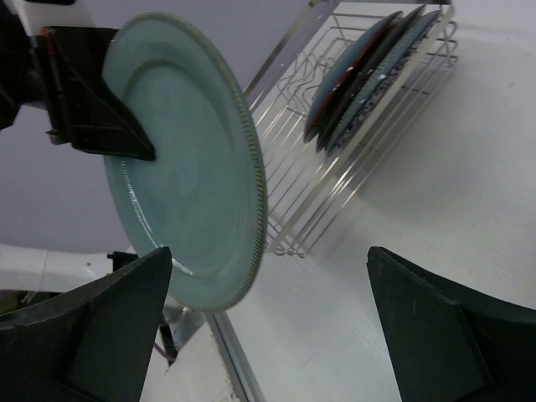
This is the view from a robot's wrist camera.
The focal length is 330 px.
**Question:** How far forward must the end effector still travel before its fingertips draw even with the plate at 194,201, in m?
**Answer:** Approximately 0.092 m

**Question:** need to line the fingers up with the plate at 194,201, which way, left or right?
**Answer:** Left

